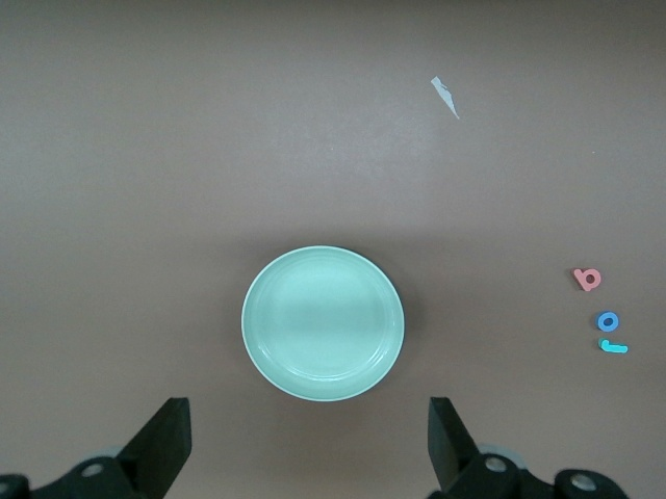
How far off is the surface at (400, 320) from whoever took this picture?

487 mm

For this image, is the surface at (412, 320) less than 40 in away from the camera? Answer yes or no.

Yes

